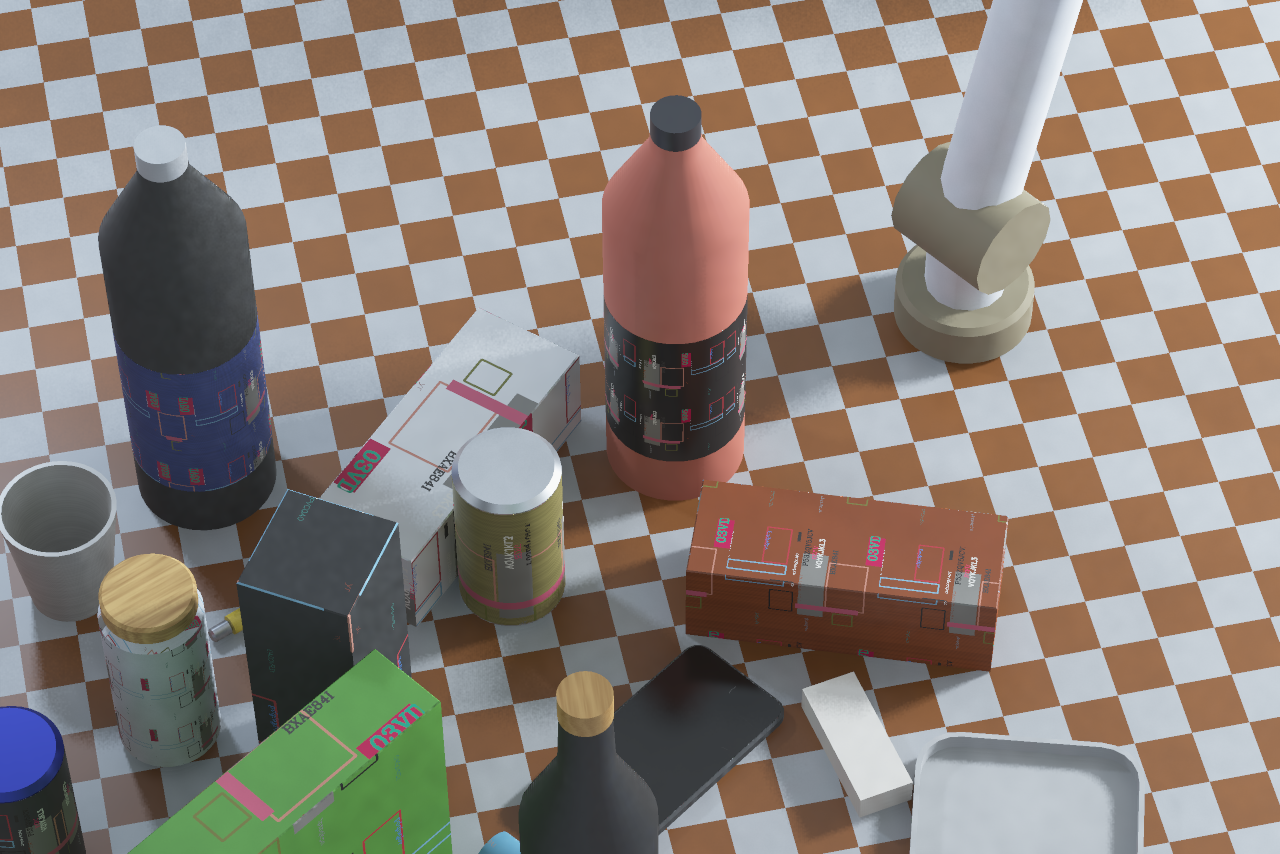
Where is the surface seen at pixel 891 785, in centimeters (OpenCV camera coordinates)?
(14.9, 21.3, 243.3)

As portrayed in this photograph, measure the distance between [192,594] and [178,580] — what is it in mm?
13

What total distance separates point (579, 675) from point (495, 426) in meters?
0.425

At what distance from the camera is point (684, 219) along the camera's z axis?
2.398 meters

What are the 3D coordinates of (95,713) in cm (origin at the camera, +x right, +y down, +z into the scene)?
(-33.1, 17.4, 249.1)

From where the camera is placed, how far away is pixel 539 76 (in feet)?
9.248

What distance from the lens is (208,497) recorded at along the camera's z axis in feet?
8.372

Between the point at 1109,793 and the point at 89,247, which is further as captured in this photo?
the point at 89,247

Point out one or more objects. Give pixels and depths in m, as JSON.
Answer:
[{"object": "can", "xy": [509, 526], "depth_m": 2.445}, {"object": "box", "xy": [435, 427], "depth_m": 2.541}]

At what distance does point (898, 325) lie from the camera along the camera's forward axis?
8.764 feet

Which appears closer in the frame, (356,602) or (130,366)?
(356,602)

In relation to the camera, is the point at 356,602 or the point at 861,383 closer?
the point at 356,602

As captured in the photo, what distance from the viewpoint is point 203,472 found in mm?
2532

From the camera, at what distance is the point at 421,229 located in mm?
2733

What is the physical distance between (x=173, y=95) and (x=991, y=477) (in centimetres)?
63.7

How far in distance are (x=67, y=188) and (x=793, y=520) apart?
58.7 cm

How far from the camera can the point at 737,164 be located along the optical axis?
9.078 ft

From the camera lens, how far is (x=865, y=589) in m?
2.464
